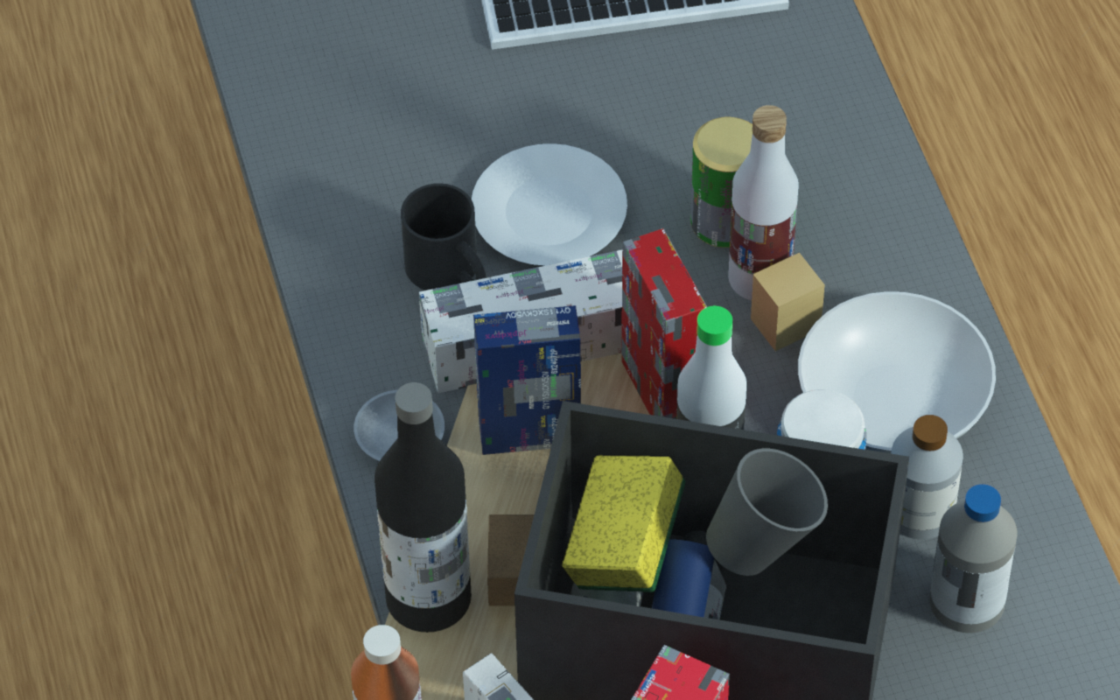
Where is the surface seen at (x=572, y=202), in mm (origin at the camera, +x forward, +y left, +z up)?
(3314, -12, 141)

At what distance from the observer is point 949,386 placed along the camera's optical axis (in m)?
3.177

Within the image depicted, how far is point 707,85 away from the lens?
3.405m

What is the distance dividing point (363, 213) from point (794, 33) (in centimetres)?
47.9

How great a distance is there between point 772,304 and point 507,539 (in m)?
0.346

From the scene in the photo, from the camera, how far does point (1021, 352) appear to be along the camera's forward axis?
4059 mm

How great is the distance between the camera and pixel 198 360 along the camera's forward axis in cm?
406.3

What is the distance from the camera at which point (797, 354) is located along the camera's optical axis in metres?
3.208

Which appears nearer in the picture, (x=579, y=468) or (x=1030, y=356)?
(x=579, y=468)

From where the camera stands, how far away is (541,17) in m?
3.438

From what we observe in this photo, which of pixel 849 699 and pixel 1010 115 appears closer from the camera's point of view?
pixel 849 699

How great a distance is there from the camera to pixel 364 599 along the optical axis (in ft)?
12.677

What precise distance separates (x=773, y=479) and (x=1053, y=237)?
1.319 meters

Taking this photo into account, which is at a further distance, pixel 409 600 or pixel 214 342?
pixel 214 342

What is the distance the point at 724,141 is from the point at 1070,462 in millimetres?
933

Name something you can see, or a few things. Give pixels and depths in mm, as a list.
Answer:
- cylinder (684,578): 2920 mm

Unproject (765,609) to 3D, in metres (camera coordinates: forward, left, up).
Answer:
(3.037, -0.180, -0.228)

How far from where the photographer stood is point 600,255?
3188mm
